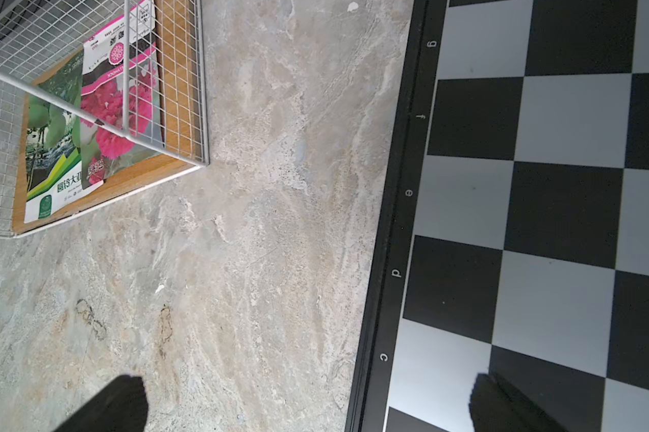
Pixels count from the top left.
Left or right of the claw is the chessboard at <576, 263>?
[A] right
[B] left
A
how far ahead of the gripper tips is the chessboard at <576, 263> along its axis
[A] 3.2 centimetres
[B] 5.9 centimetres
B
